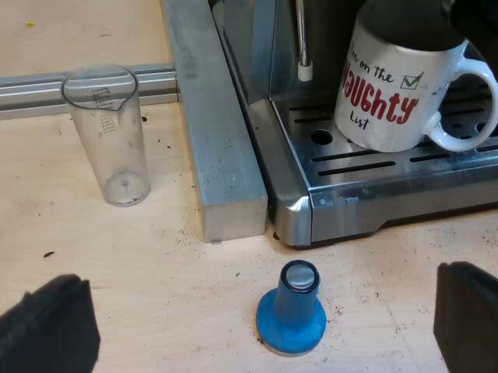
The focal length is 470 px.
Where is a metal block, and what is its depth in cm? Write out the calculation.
Pixel: (210, 124)
Edge pixels: (185, 122), (241, 112)
Size in the image = √((241 - 185)² + (122 - 112)²) = 57 px
True size ≈ 5.0 cm
Depth = focal length · true size / size in the image = 470 · 5.0 / 57 = 41.2 cm
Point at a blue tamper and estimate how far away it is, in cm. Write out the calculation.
Pixel: (293, 311)
Edge pixels: (256, 314), (321, 303)
Size in the image = √((321 - 256)² + (314 - 303)²) = 66 px
True size ≈ 4.7 cm
Depth = focal length · true size / size in the image = 470 · 4.7 / 66 = 33.5 cm
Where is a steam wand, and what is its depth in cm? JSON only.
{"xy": [303, 47], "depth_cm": 38.3}
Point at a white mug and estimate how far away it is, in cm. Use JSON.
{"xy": [405, 97], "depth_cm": 34.2}
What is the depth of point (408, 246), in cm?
39.4
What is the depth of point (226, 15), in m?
0.48
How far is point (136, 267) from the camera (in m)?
0.37
